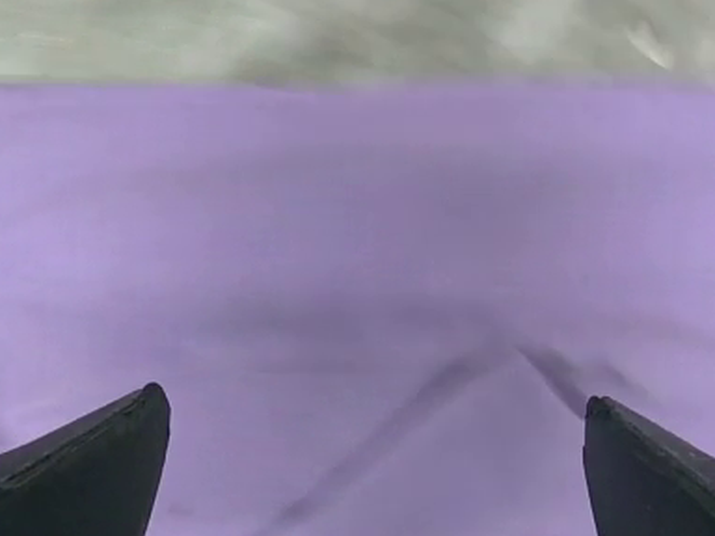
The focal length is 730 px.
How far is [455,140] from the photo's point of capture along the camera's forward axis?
25.1 centimetres

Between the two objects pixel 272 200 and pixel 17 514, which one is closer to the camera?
pixel 17 514

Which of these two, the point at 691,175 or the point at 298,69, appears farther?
the point at 691,175

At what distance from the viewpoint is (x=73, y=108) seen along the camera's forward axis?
0.229 m

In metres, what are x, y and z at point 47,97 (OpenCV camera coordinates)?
(-0.092, -0.051, 0.227)

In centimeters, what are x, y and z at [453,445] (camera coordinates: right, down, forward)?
(3.5, 6.5, 26.1)

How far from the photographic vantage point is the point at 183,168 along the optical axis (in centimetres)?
23.6

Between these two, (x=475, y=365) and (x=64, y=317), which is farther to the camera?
(x=475, y=365)

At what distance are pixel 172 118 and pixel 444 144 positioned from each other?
0.291ft

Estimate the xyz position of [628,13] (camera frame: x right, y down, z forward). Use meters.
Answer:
(0.096, -0.090, 0.258)

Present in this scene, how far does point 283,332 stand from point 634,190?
5.40 inches

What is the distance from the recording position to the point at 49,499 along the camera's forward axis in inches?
3.97

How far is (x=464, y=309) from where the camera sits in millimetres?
256

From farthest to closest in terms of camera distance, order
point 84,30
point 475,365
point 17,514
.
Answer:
1. point 475,365
2. point 84,30
3. point 17,514

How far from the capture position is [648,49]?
261 millimetres

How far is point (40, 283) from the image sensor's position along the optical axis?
0.231m

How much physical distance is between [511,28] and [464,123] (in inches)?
1.41

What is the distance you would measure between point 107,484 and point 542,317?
0.179 metres

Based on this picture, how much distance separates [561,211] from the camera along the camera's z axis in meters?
0.260

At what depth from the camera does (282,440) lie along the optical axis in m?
0.250

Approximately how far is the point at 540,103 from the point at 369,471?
0.470 ft

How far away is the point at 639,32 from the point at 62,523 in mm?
243

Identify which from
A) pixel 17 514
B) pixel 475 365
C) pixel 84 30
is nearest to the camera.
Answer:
pixel 17 514
